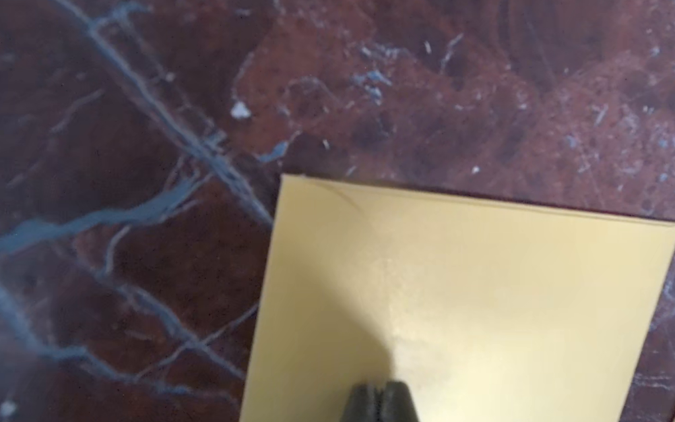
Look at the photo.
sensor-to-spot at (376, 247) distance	91 mm
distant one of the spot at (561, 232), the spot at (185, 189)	the spot at (561, 232)
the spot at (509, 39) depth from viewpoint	85 mm
